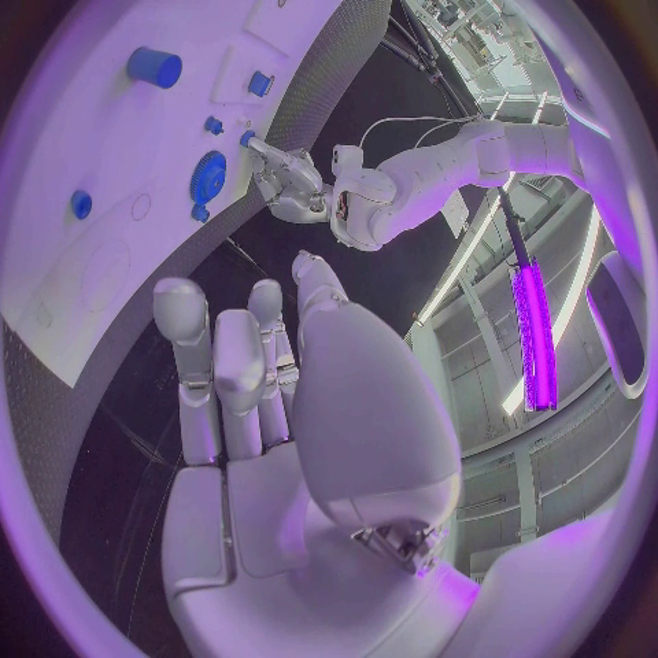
Q1. Give the range difference of the spot at pixel (477,257) relative to the spot at pixel (407,320).
A1. Roughly 1.21m

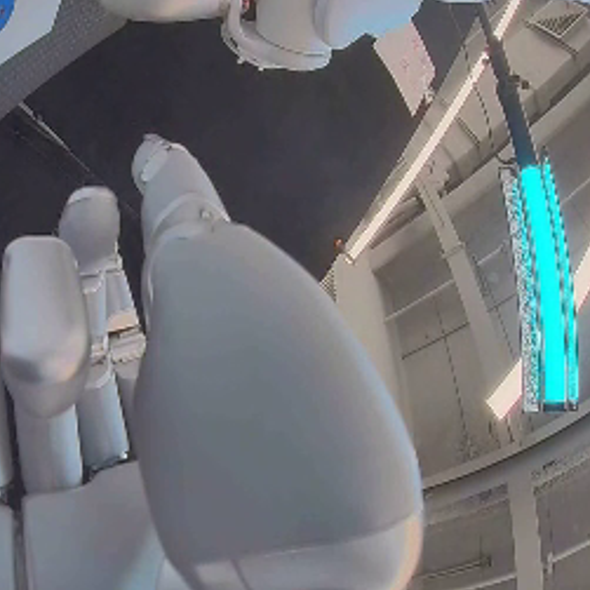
Q2. Give the range difference of the spot at pixel (419,262) relative to the spot at pixel (306,114).
A2. Roughly 2.18m

